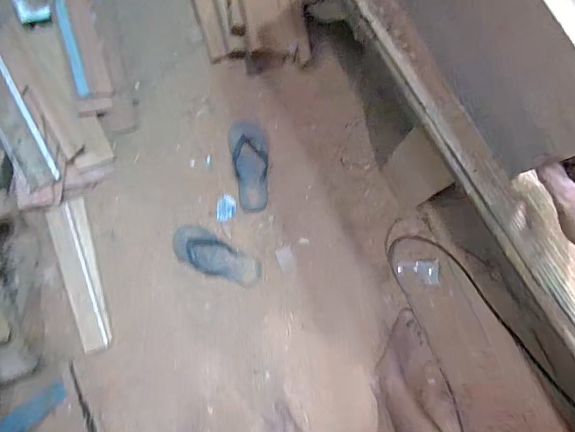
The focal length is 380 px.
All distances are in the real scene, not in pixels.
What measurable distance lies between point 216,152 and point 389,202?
536mm

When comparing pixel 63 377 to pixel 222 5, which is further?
pixel 222 5

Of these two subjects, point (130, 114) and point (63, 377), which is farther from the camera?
point (130, 114)

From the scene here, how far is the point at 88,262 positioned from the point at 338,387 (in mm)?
832

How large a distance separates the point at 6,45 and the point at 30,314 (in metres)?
0.851

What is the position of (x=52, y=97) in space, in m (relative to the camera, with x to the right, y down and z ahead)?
(-0.739, -0.371, 1.172)

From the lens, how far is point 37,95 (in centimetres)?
116.8

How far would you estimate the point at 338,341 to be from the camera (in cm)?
112.5

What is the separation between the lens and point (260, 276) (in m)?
1.135

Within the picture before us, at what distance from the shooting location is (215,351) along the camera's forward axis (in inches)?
44.62

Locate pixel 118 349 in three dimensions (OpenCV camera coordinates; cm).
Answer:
(-50.9, 40.0, 113.2)

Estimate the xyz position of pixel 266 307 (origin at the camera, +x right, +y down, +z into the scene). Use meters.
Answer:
(-0.063, 0.266, 1.124)

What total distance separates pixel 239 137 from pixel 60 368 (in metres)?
0.826

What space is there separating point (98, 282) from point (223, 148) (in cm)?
56.5

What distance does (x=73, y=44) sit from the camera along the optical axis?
121.5 cm

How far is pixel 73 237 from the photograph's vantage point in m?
1.157

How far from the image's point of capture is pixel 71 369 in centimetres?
107.7

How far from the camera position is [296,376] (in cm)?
109.8

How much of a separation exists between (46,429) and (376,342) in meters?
0.932

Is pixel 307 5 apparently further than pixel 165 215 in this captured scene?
No

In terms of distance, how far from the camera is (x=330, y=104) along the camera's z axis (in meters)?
1.166
